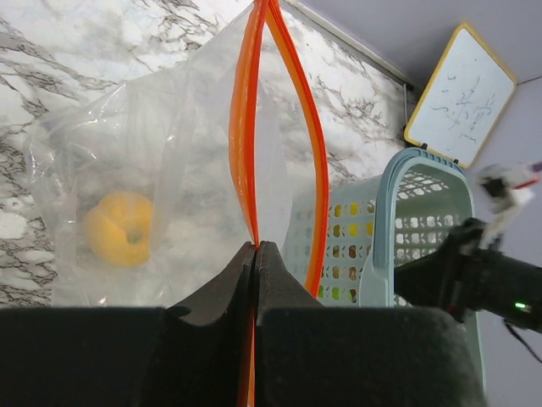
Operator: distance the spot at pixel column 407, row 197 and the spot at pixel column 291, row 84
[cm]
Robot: Just about 22.9 centimeters.
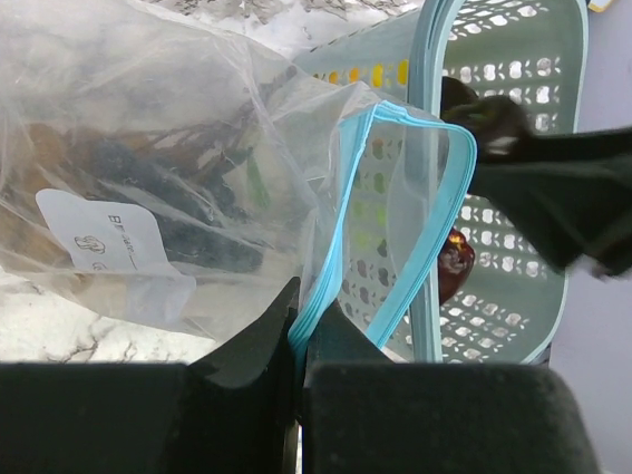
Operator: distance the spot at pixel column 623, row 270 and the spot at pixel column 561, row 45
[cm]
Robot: Just about 19.8 centimeters.
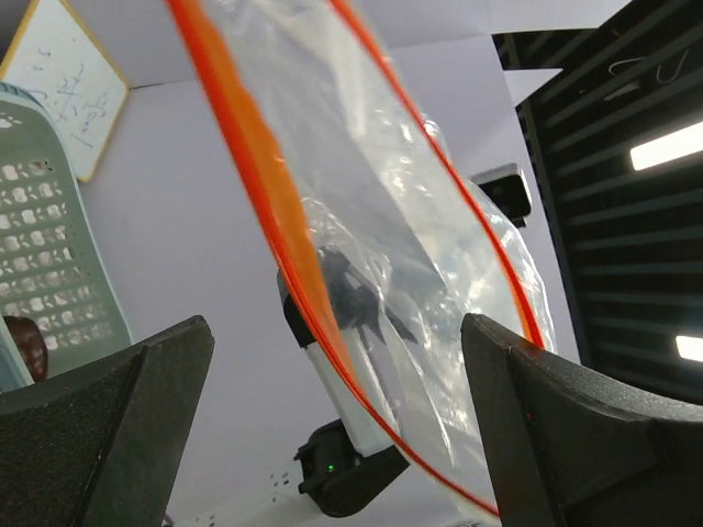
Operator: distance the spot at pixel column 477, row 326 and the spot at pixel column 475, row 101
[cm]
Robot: Just about 91.2 centimeters.
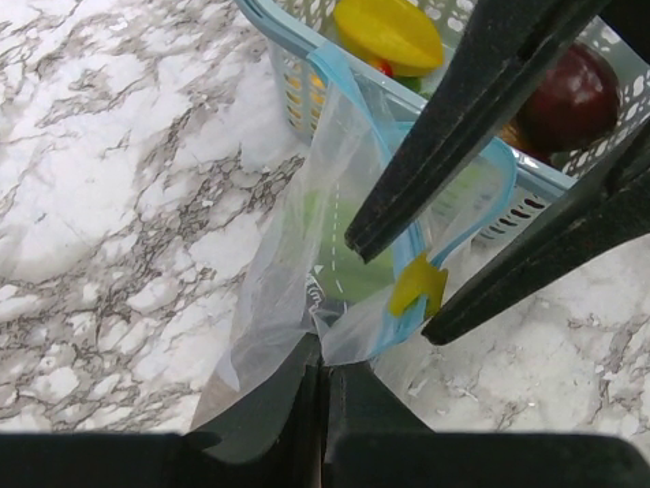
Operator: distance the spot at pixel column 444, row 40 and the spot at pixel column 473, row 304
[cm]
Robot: Just about 43.8 centimeters.
